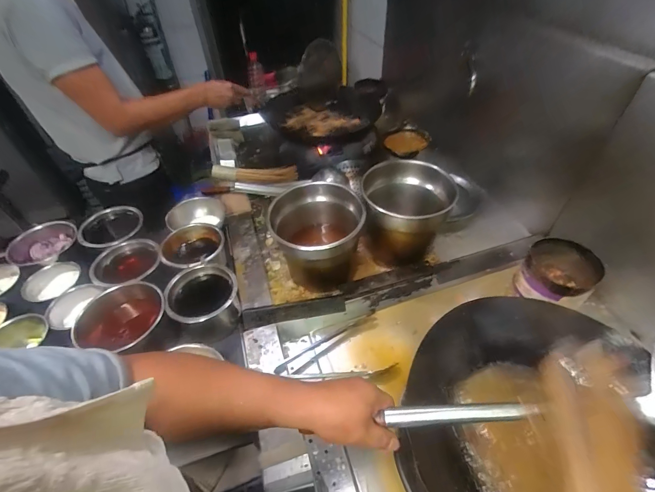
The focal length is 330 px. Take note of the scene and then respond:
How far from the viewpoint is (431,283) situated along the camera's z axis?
2.839 ft

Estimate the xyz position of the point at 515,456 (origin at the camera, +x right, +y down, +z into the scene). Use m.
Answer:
(0.302, 0.338, 0.521)

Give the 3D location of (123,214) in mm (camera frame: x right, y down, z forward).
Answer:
(-604, -94, 963)

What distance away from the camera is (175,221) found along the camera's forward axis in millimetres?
1048

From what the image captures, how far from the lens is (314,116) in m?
1.334

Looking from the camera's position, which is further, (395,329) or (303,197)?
(303,197)

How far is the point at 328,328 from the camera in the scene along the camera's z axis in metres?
0.801

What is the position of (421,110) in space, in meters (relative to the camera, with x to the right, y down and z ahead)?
(0.410, -0.589, 1.412)

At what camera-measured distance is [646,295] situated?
73.0 cm

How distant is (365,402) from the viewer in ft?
1.267

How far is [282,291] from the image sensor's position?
87.0 centimetres

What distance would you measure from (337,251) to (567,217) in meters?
0.647

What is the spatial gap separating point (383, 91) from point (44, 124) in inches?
50.67

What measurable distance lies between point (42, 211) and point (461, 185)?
1.655 meters

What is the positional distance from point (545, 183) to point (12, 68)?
1.453 m

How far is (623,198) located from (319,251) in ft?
2.366

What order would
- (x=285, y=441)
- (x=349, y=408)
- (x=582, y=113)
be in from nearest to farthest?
1. (x=349, y=408)
2. (x=285, y=441)
3. (x=582, y=113)

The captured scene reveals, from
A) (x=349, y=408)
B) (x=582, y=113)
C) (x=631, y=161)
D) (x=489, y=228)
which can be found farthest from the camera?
(x=582, y=113)

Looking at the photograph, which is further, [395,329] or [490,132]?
[490,132]

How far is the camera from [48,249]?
0.952m

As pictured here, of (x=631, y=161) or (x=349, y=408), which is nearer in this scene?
(x=349, y=408)

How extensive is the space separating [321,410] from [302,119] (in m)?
1.159

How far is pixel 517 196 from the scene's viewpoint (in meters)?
0.970
